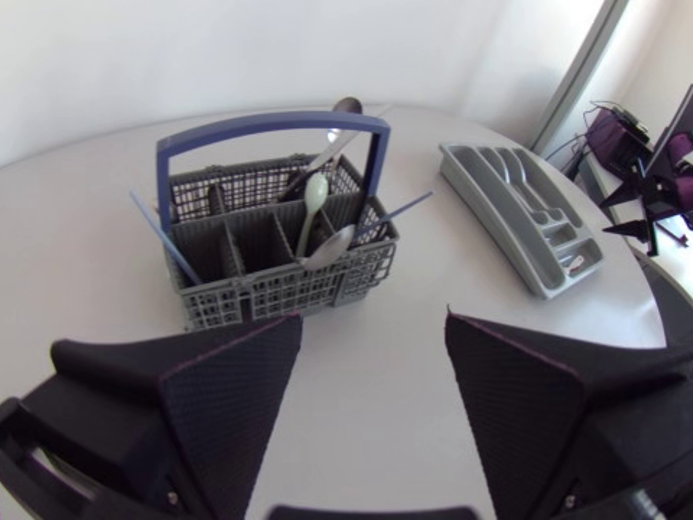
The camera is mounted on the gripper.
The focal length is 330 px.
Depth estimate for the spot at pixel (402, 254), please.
0.473 metres or so.

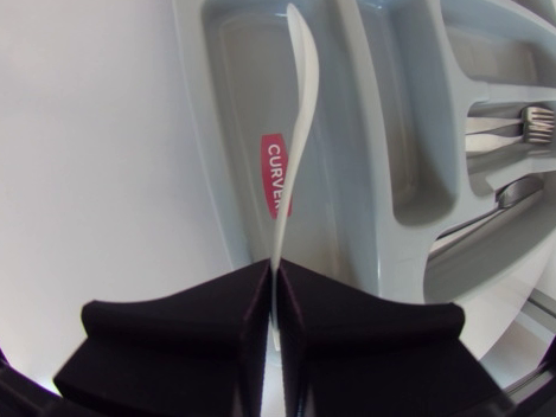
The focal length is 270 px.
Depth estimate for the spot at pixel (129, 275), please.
0.138 metres or so.

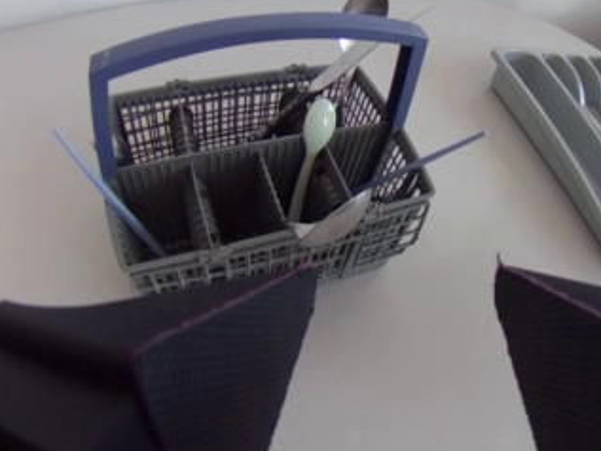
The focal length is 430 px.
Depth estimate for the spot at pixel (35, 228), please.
0.365 metres or so.

